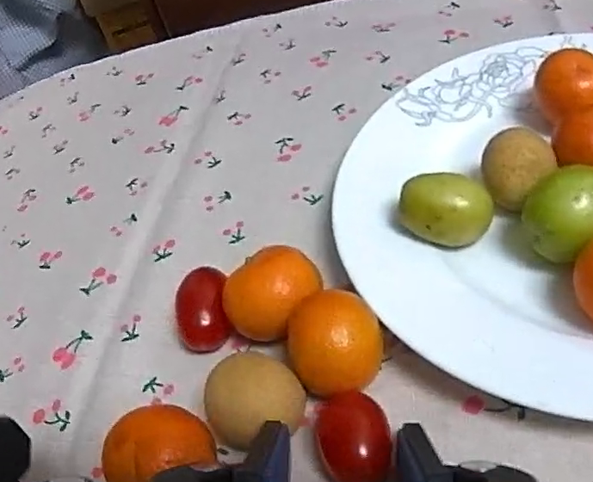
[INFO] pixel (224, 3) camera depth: 0.438 metres
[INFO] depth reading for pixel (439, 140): 0.251 metres
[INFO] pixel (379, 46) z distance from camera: 0.336 metres
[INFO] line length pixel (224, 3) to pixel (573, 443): 0.384 metres
